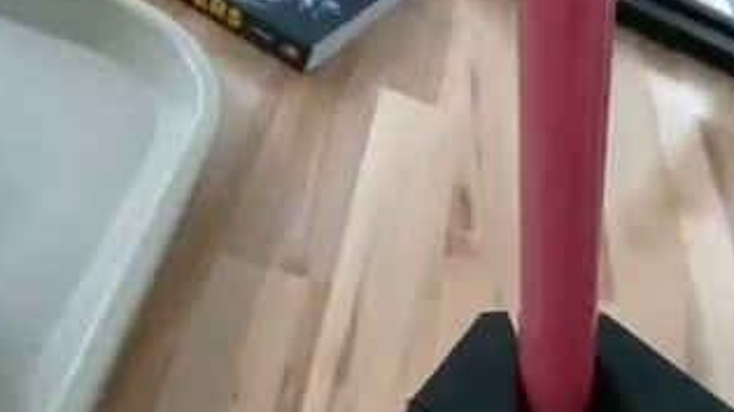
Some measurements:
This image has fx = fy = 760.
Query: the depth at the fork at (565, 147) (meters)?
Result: 0.070 meters
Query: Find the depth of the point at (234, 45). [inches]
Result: 15.3 inches
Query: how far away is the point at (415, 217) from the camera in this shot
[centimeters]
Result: 34.4 centimeters
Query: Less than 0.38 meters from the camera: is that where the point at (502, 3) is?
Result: nope
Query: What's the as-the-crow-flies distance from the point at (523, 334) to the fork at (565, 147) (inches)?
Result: 0.9 inches
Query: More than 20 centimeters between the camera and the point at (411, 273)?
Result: yep
